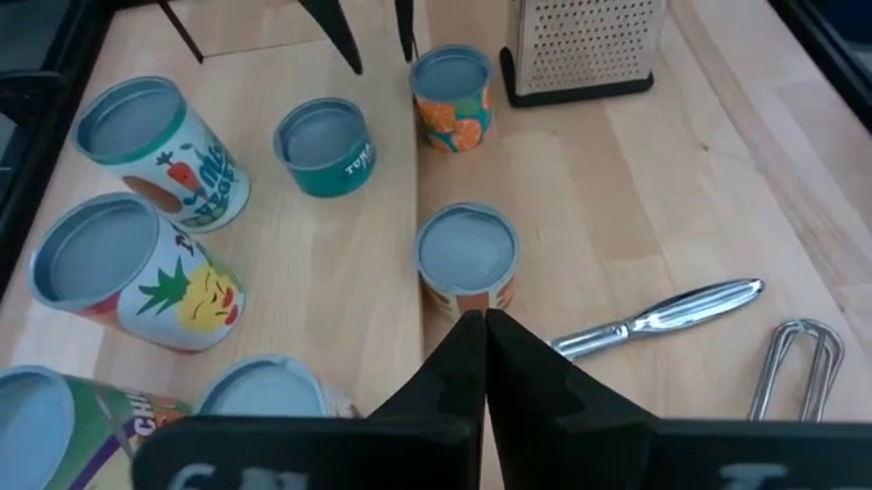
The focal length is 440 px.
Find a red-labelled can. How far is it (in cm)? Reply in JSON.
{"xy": [465, 259], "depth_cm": 27.6}
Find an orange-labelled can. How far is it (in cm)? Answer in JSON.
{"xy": [451, 95], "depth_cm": 34.5}
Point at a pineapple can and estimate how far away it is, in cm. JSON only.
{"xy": [130, 266], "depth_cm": 21.4}
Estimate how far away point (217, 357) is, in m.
0.268
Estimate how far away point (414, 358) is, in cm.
25.4
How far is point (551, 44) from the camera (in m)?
0.355
